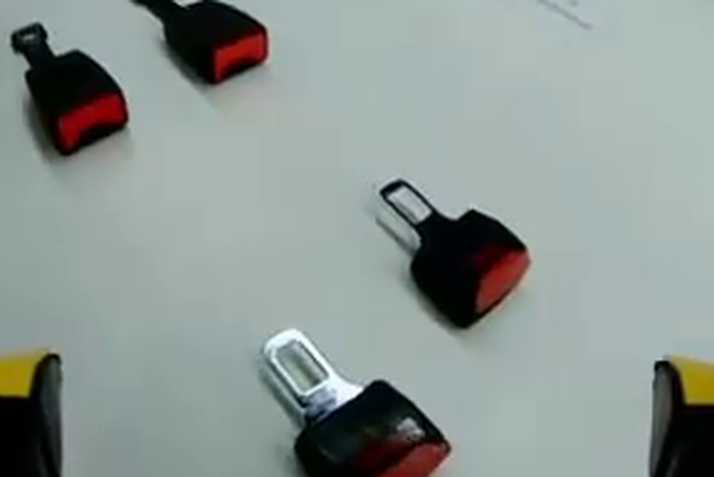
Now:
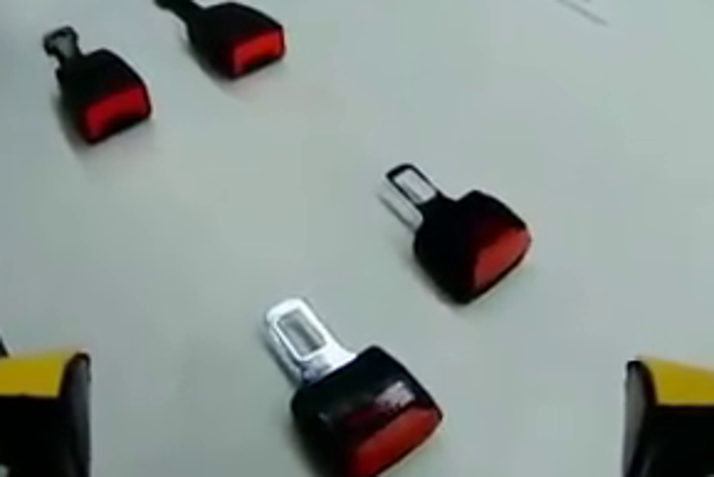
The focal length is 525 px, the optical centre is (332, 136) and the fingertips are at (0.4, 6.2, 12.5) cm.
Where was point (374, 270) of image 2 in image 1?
[370, 294]
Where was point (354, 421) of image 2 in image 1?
[363, 459]
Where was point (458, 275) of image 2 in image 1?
[459, 300]
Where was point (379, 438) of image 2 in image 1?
[389, 475]
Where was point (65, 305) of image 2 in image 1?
[40, 324]
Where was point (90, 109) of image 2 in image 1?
[63, 118]
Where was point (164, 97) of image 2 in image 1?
[140, 103]
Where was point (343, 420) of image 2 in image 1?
[351, 458]
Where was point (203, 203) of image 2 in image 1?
[187, 222]
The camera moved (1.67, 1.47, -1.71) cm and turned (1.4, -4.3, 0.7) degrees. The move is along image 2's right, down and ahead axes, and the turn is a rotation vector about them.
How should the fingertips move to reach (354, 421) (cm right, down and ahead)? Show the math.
In image 1: (363, 459)
Lens distortion: too large to triangulate
Depth ≈ 17.7 cm
Right of the camera ≈ 0.8 cm
Down from the camera ≈ 10.7 cm
From the fingertips = (right, down, depth) - fingertips = (0.8, 10.7, 17.7) - (0.4, 6.2, 12.5) = (0.4, 4.5, 5.2) cm
Between the fingers? no
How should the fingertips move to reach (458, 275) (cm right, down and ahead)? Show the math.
In image 1: (459, 300)
Lens distortion: small
With the camera's turn undone = (459, 300) rotated by (-1.4, 4.3, -0.7) degrees = (505, 316)
Parallax in x = 505 - 458 = 47 px
Pixels from centre = 505 - 332 = 173 px
Depth = (focal length × move right - pixels from centre × move ahead) / parallax = (525 × 1.67 - 173 × (-1.71)) / 47 = (876.75 - (-295.83)) / 47 = 1172.58 / 47 = 24.9 cm
Right of the camera ≈ 6.2 cm
Down from the camera ≈ 6.9 cm
From the fingertips = (right, down, depth) - fingertips = (6.2, 6.9, 24.9) - (0.4, 6.2, 12.5) = (5.8, 0.7, 12.4) cm
Between the fingers? no
